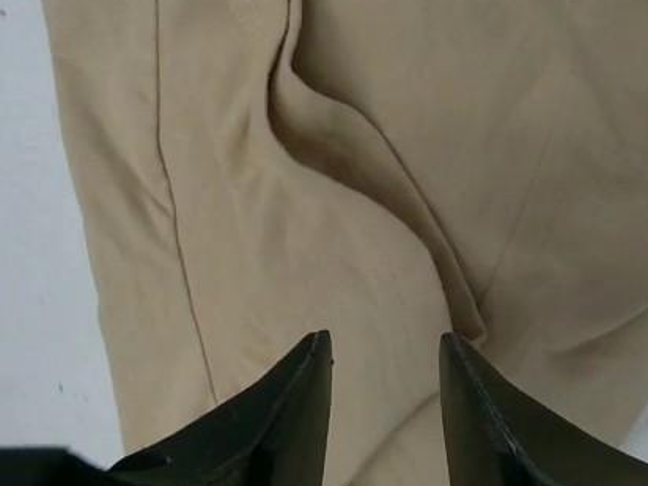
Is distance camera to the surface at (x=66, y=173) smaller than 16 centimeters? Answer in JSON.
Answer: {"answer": false}
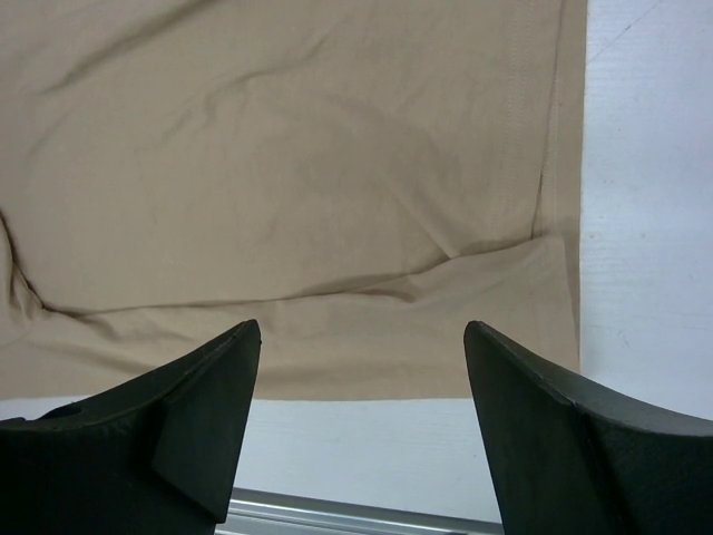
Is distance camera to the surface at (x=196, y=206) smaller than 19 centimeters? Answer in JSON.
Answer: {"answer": false}
